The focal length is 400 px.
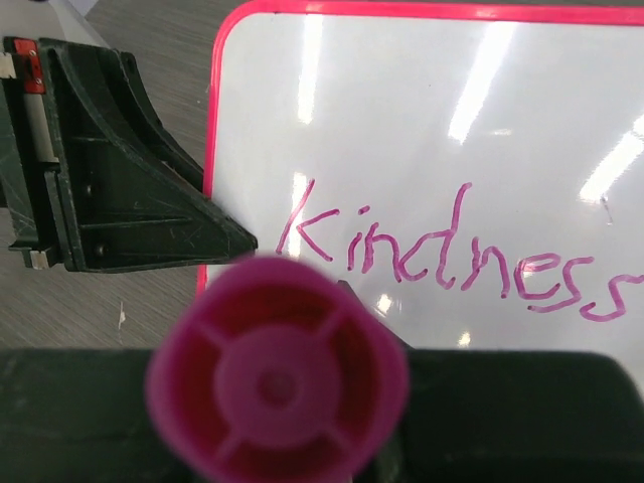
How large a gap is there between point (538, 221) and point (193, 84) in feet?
1.258

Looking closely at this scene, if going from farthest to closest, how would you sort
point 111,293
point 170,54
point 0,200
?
point 170,54
point 111,293
point 0,200

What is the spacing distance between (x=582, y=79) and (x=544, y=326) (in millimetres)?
96

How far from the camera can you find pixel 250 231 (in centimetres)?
20.4

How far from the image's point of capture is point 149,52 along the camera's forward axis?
17.83 inches

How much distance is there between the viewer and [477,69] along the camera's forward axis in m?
0.153

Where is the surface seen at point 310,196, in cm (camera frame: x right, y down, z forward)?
(-0.6, -2.1, 18.9)

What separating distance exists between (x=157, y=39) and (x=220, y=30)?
335 millimetres

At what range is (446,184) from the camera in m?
0.165

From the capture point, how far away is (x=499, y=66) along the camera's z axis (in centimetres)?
15.0

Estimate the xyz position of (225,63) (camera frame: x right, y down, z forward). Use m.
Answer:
(-0.048, -0.087, 0.192)

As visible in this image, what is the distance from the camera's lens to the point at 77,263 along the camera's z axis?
0.591 feet

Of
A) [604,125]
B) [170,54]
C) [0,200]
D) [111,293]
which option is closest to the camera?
[604,125]

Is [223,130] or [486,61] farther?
[223,130]

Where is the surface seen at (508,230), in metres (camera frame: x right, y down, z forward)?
(0.075, -0.004, 0.160)

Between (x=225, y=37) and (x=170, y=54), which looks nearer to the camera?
(x=225, y=37)

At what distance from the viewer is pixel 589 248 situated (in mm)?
150

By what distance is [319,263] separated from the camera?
0.633 ft

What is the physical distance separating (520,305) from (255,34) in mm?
169

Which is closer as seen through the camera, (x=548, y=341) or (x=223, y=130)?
(x=548, y=341)

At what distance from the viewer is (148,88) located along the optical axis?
0.433 meters

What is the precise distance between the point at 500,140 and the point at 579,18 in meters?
0.047

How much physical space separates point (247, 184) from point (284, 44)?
2.67 inches
